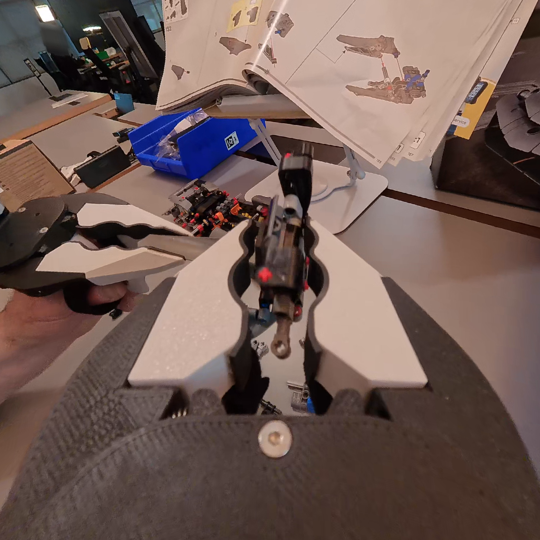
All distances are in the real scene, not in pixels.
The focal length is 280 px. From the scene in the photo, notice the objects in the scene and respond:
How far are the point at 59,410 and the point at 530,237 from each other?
0.44 metres

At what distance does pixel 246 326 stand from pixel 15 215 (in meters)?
0.26

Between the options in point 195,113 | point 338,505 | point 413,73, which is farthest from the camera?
point 195,113

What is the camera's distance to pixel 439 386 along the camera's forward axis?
6.3 centimetres

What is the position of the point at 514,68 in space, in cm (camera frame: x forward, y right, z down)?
(26.4, 25.7, -21.3)

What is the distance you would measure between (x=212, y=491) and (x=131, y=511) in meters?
0.01

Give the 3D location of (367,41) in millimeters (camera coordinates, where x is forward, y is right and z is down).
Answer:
(265, 102, -240)

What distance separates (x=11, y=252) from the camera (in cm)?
20.6

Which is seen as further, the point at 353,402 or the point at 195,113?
the point at 195,113

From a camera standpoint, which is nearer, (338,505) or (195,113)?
(338,505)

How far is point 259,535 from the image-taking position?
0.04 metres

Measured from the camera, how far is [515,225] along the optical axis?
1.080ft

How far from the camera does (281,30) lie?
26.8 cm

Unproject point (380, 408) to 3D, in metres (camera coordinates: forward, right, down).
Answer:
(0.063, 0.025, 0.030)

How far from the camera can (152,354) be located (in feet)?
0.23

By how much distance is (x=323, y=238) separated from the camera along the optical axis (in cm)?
11.3

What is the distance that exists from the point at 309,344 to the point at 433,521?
0.04m

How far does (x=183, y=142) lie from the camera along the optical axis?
0.55 m

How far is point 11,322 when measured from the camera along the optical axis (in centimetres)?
25.4

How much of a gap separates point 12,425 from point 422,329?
0.45 meters

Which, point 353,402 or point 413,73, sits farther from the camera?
point 413,73

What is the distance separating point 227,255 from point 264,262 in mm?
17

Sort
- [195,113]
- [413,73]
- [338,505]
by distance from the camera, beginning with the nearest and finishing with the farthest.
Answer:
[338,505] → [413,73] → [195,113]
